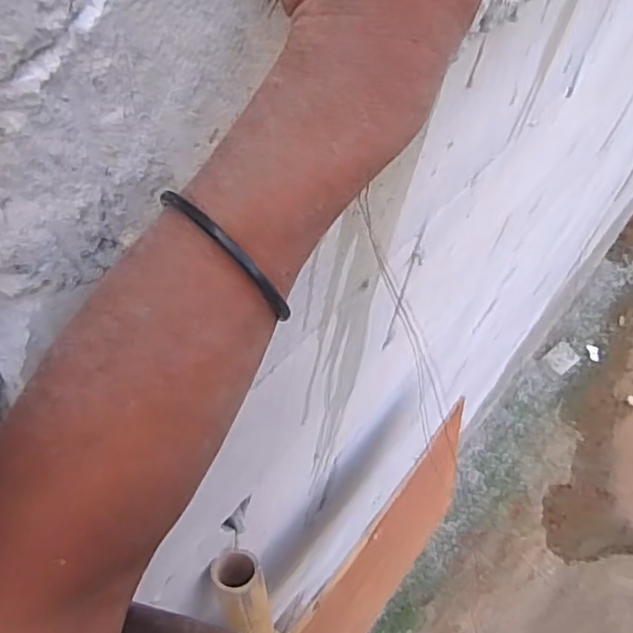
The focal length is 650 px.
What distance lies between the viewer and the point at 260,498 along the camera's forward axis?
0.67 metres

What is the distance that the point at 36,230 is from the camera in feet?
0.75

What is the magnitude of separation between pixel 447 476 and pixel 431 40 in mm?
964

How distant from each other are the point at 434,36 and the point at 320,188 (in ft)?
0.20

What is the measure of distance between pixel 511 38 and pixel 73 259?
1.351ft

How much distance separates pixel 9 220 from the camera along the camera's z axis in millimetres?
220

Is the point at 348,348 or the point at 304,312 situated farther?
the point at 348,348

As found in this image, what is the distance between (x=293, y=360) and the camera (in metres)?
0.52

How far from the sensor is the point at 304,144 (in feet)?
0.71

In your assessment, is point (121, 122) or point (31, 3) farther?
point (121, 122)

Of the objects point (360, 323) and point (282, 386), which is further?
point (360, 323)

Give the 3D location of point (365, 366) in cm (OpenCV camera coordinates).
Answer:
(5.6, 5.8, 73.9)

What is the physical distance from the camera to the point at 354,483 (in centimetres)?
111.2

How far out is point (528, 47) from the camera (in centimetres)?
58.8

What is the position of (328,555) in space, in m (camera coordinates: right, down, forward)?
(0.022, 0.427, 1.120)

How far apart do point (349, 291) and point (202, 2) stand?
32.7 cm

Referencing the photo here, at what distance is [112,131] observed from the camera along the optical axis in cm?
23.1

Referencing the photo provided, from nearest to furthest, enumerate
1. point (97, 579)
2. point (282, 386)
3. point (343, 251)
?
1. point (97, 579)
2. point (343, 251)
3. point (282, 386)

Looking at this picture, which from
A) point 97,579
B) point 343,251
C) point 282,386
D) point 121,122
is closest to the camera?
point 97,579

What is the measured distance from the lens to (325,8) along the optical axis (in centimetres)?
22.1

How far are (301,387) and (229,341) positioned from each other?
0.36 meters

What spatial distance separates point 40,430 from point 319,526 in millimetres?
934

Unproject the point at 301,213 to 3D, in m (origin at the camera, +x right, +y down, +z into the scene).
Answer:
(-0.005, -0.034, 0.218)
